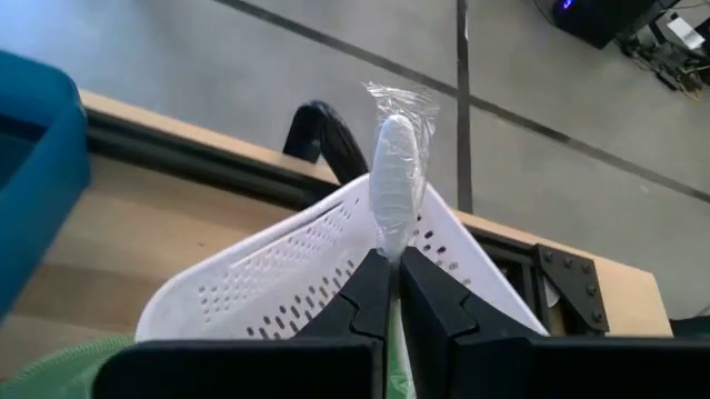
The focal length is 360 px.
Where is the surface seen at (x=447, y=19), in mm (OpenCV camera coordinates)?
(560, -1092, 2165)

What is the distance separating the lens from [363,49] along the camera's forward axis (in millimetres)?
1723

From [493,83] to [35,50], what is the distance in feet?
6.56

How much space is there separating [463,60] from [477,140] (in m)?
0.58

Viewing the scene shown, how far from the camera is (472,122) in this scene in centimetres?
178.5

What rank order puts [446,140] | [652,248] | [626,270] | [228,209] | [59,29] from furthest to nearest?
[652,248], [446,140], [59,29], [626,270], [228,209]

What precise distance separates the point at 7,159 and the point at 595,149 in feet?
8.20

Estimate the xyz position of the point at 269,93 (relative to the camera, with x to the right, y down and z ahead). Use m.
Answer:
(-0.323, -0.400, 1.373)

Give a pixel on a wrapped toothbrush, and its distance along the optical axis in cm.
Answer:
(396, 181), 10.5 cm

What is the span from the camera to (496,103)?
1.94 meters

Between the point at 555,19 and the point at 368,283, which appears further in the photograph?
the point at 555,19

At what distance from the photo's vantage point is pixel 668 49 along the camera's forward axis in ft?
10.30

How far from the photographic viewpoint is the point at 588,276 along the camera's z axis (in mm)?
289

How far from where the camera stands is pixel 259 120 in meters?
1.30

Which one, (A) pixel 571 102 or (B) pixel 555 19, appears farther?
(B) pixel 555 19

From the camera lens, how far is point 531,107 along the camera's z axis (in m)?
2.05

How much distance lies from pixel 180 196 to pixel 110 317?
0.251 ft

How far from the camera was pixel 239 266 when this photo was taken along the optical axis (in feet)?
0.47
